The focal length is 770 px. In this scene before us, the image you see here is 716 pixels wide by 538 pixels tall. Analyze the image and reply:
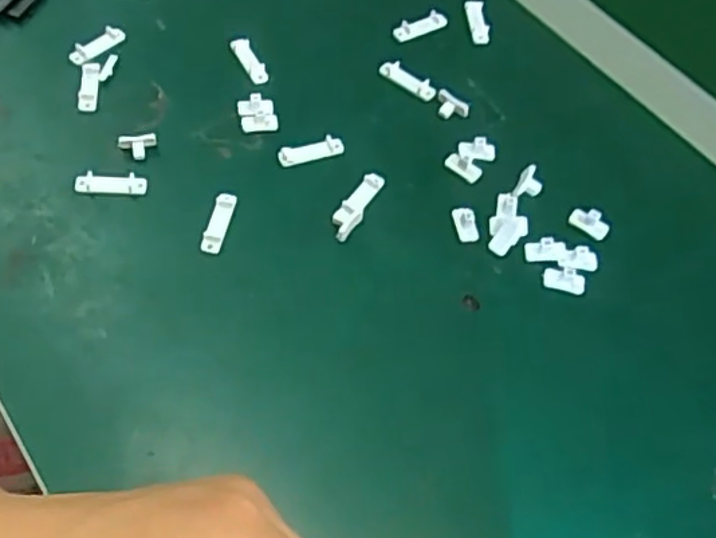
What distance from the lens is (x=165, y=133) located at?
427 millimetres

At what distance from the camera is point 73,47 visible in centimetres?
45.1

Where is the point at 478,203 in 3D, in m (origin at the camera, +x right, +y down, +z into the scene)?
(0.065, -0.036, 0.425)

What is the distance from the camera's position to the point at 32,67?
0.44 m

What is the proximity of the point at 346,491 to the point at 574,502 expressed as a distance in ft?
0.33

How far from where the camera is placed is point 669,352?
390mm

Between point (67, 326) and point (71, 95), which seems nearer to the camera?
point (67, 326)

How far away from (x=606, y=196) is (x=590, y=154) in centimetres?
3.3

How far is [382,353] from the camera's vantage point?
37.1 cm

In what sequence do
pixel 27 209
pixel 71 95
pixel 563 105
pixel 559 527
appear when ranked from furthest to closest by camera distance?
pixel 563 105, pixel 71 95, pixel 27 209, pixel 559 527

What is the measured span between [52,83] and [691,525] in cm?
40.1

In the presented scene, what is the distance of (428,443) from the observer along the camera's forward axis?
35.4 cm

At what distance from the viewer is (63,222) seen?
39.2cm

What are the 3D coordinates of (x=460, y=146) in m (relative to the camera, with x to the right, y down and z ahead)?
(0.058, -0.069, 0.444)

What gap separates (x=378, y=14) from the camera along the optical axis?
503 millimetres

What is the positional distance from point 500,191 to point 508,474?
0.517 feet

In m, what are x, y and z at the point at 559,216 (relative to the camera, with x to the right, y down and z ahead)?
(0.109, -0.029, 0.429)

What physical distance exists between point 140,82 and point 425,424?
260 millimetres

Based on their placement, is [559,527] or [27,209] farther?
[27,209]

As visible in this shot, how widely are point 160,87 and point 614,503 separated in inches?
12.83

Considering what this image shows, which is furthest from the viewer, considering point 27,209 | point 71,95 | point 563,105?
point 563,105

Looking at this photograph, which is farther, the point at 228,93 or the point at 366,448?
the point at 228,93

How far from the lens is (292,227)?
40.4 cm
